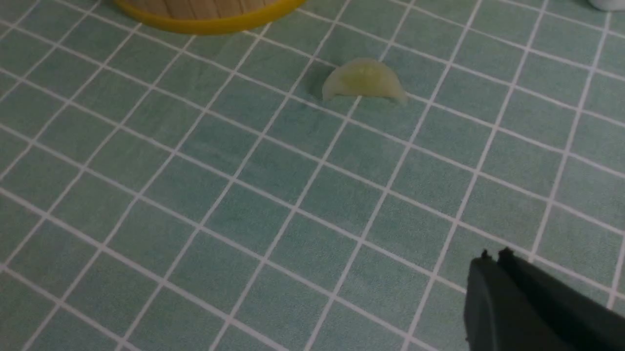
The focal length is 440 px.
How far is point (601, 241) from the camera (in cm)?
27.7
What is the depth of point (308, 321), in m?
0.26
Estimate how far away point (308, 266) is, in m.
0.28
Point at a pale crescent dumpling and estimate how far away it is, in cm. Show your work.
Position in the image: (365, 78)
Edge pixels: (327, 78), (399, 81)
Size in pixels = sqrt((399 - 327)^2 + (81 - 78)^2) = 72 px
Actual size: about 5.1 cm
Depth = focal length * actual size / size in pixels = 440 * 5.1 / 72 = 31.2 cm
